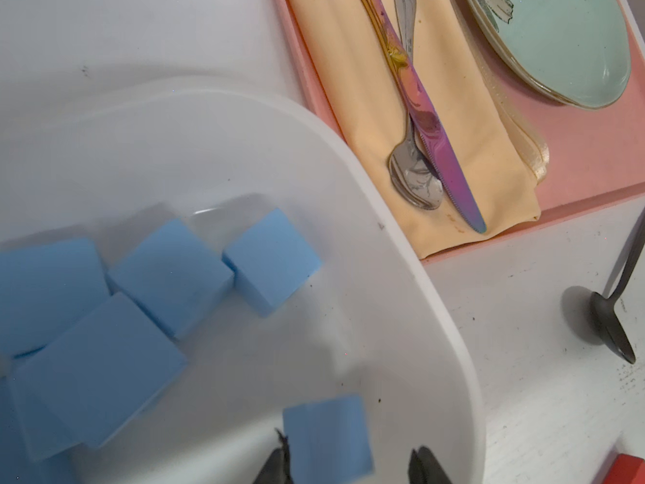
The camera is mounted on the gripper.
Operator: In the camera view, which horizontal direction from the blue cube located at (271, 258) is the gripper in?
(a) right (b) left
Robot: a
Operator: Would going 0.15 m forward leave the gripper's fingertips short of the blue cube located at (271, 258)?
(a) No (b) Yes
Robot: a
